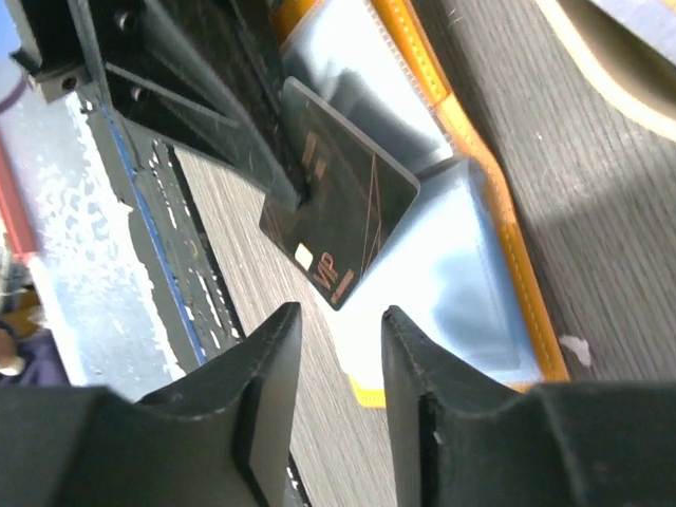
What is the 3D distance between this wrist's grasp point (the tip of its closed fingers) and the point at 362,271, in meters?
0.02

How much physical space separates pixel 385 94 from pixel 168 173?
7.87 inches

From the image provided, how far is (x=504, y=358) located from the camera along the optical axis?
0.446 feet

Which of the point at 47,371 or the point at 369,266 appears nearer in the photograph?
the point at 369,266

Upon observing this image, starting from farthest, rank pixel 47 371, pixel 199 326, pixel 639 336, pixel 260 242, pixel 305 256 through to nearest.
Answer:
pixel 47 371, pixel 199 326, pixel 260 242, pixel 305 256, pixel 639 336

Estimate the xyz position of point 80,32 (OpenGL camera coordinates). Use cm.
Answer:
(-8.1, 7.0, -14.6)

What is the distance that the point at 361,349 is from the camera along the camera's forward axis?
0.19 m

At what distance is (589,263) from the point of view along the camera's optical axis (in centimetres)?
12.5

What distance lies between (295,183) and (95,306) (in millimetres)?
427

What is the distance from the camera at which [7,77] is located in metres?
0.54

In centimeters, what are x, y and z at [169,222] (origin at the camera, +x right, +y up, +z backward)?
(-11.6, 2.1, -31.7)

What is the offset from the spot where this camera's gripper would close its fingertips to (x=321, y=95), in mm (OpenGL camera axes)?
(-6, 75, -10)

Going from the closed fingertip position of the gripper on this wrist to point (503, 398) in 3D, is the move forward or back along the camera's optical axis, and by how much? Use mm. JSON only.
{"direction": "back", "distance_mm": 76}

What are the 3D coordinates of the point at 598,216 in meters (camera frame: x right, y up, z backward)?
(0.070, 0.010, -0.120)

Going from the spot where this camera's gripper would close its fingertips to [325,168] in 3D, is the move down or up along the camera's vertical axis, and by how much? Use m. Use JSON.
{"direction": "up", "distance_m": 0.048}

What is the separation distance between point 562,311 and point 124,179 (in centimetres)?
31.8

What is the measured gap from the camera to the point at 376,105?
0.480ft

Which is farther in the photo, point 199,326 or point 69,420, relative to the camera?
point 199,326

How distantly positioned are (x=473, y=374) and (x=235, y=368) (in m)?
0.05

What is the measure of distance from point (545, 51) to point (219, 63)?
92mm

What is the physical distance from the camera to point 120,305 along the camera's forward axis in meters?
0.43

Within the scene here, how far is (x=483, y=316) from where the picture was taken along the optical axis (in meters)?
0.14

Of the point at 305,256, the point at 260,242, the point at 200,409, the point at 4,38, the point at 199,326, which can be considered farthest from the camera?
the point at 4,38

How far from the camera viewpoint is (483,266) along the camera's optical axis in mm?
134

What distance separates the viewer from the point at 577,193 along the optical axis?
123 millimetres

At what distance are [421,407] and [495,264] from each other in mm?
66

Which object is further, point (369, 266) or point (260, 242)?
point (260, 242)
